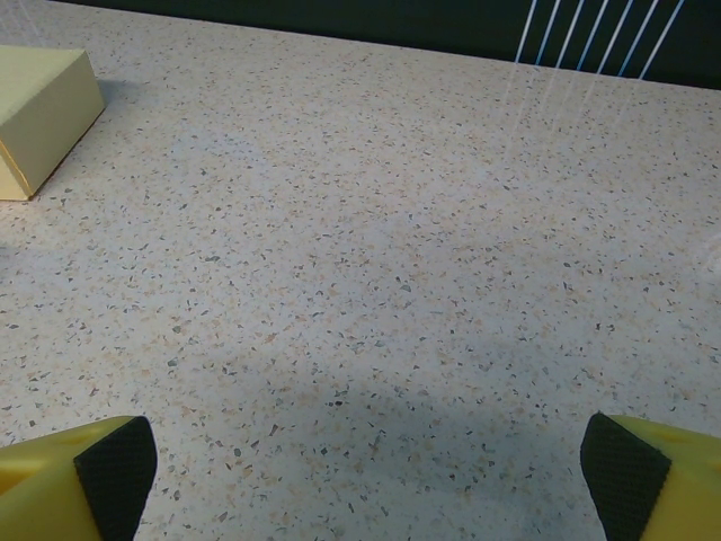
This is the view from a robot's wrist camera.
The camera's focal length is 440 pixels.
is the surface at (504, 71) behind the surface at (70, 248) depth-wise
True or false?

true

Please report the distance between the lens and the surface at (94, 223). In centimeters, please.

24.3 centimetres

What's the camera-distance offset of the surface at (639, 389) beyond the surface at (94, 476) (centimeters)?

11.8 centimetres

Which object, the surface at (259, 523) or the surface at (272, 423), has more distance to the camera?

the surface at (272, 423)

